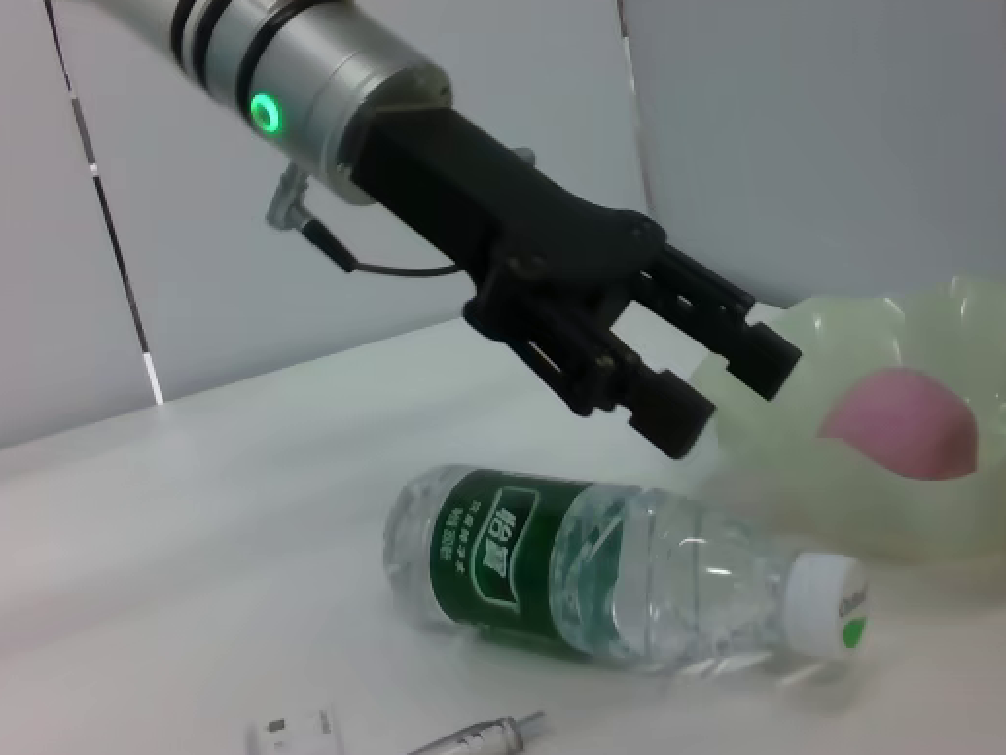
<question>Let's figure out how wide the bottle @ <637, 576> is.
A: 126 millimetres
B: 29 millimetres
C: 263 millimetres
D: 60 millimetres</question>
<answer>D</answer>
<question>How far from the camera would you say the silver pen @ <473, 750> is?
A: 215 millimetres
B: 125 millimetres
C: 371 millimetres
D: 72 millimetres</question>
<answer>C</answer>
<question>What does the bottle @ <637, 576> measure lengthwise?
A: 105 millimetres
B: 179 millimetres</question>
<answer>B</answer>
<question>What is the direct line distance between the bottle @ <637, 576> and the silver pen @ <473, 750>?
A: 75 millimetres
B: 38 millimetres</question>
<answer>A</answer>
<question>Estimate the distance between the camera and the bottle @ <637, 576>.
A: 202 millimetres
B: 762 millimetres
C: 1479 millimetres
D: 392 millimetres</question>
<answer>D</answer>
